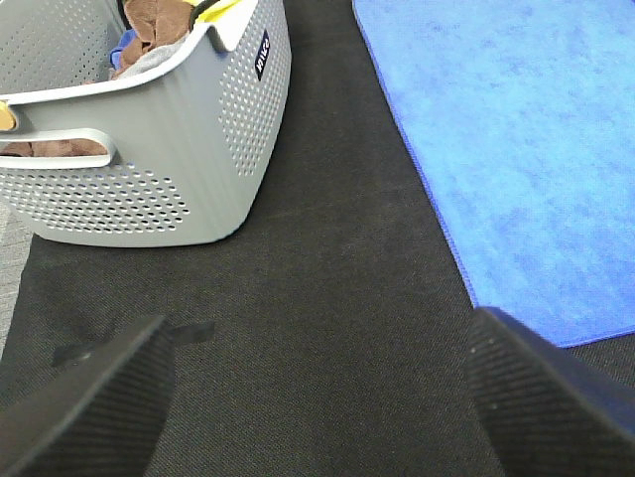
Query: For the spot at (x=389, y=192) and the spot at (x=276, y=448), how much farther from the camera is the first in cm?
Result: 13.2 centimeters
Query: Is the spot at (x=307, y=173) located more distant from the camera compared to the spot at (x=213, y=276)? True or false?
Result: True
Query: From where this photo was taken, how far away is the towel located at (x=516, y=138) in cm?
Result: 48.9 centimeters
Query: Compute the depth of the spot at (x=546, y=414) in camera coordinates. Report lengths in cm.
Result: 8.5 centimeters
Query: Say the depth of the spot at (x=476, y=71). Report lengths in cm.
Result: 56.5 centimeters
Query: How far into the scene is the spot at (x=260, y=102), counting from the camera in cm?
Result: 47.3 centimeters
